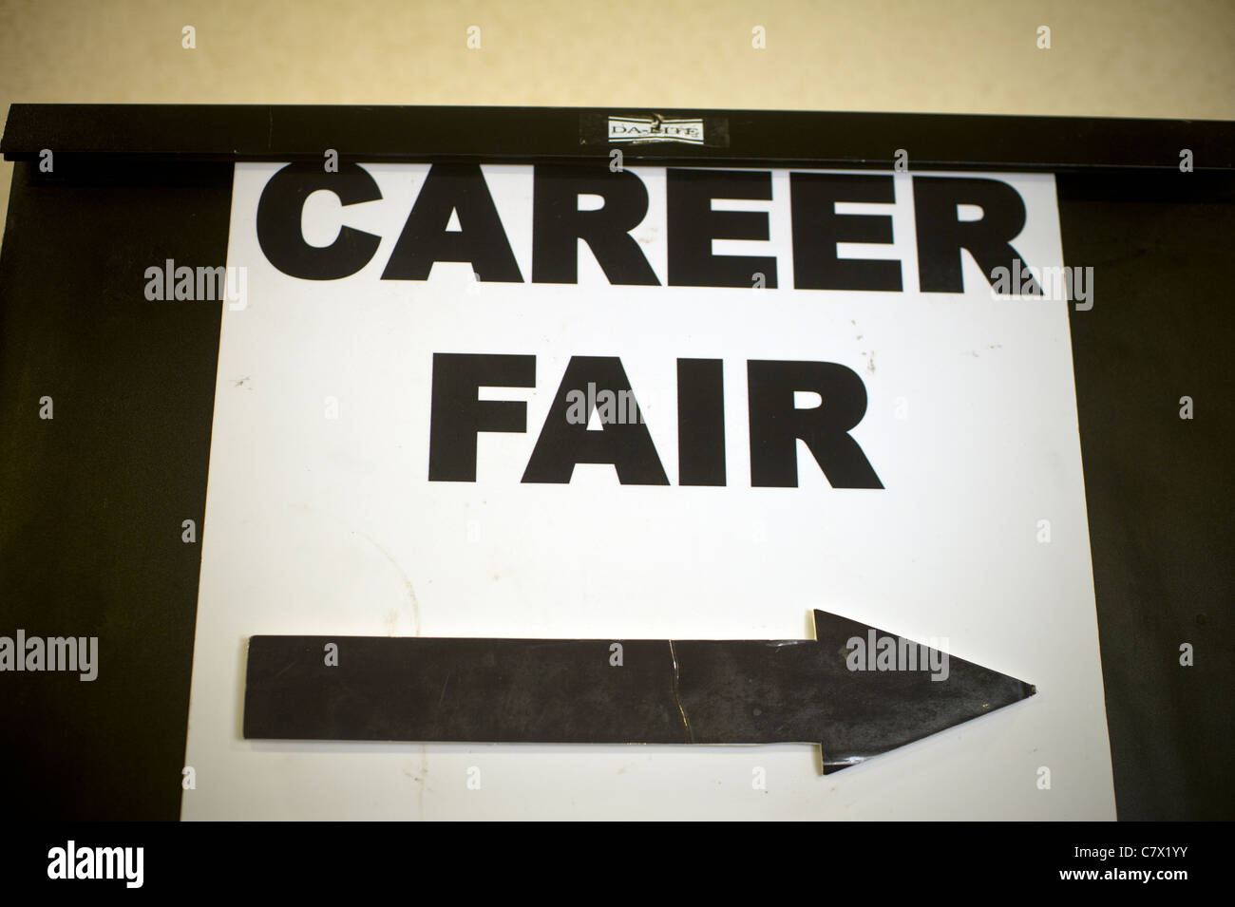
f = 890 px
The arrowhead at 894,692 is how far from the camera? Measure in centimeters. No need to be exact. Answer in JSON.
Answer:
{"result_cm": 63}
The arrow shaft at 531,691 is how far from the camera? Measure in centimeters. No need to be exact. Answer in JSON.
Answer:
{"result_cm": 62}
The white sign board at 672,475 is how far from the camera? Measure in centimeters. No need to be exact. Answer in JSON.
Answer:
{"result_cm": 67}
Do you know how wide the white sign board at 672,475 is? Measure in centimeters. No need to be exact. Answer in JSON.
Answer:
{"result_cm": 65}
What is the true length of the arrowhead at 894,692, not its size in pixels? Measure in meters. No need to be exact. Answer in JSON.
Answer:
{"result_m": 0.15}
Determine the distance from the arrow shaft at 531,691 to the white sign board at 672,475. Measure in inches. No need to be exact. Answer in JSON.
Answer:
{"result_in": 7}
